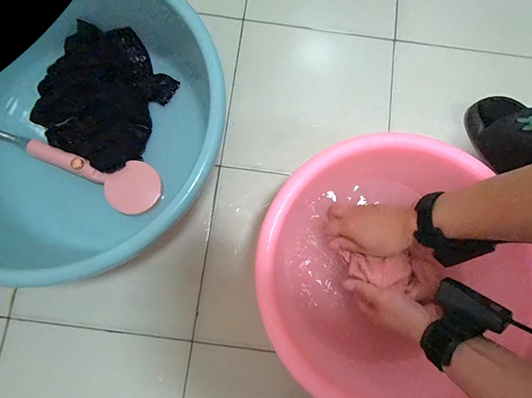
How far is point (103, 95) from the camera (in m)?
0.547
